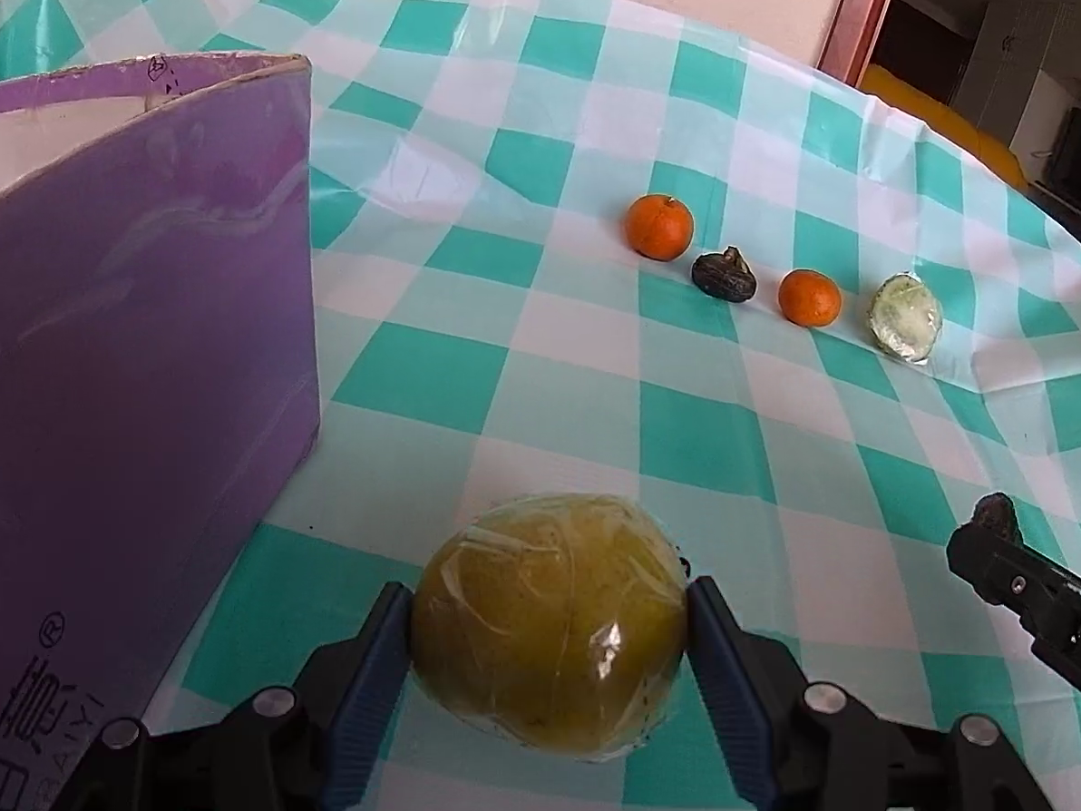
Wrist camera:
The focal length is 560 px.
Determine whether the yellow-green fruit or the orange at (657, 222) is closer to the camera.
Pretty sure it's the yellow-green fruit.
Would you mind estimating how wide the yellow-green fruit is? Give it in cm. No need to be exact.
I'd put it at 5cm.
